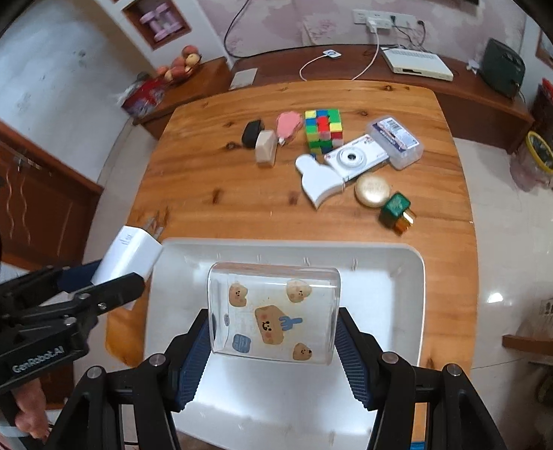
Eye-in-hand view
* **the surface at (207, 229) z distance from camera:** 14.2in.
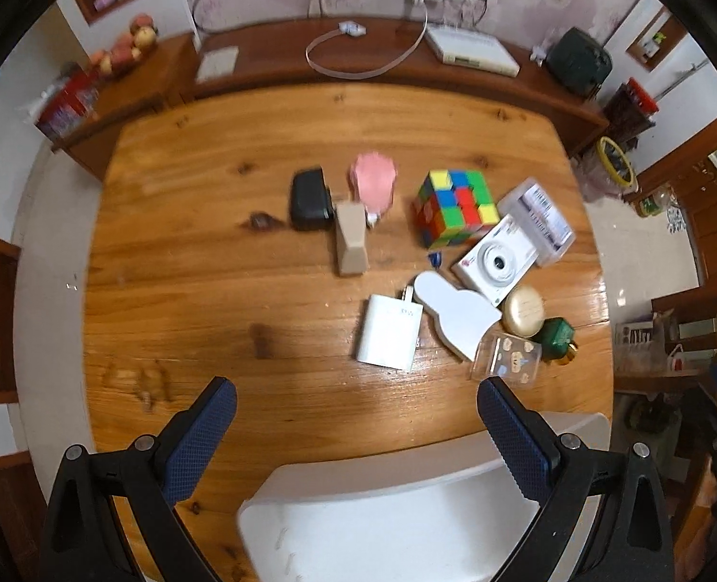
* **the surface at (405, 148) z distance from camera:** 11.3in.
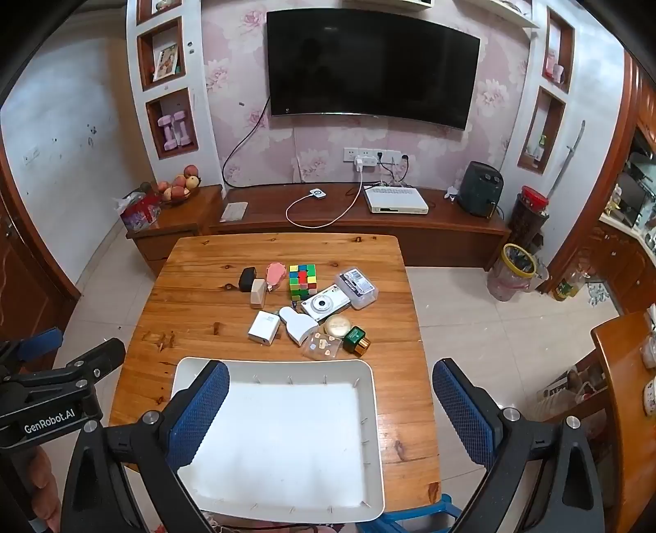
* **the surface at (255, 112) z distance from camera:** 40.7in.
